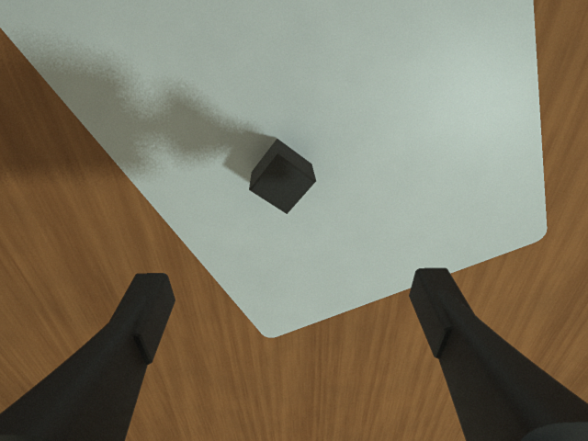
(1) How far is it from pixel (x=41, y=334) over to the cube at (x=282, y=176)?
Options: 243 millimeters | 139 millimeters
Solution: 243 millimeters
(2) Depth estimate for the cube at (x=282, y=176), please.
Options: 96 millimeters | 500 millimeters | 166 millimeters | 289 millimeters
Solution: 166 millimeters
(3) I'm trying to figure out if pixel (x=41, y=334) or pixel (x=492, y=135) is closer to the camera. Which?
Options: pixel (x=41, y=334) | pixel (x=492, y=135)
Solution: pixel (x=492, y=135)
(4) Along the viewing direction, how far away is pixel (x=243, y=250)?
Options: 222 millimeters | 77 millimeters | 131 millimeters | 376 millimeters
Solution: 222 millimeters
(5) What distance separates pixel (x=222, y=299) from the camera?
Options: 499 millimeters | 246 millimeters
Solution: 246 millimeters
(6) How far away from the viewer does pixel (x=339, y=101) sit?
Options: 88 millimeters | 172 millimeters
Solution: 172 millimeters
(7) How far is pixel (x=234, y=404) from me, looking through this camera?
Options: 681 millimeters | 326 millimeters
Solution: 326 millimeters
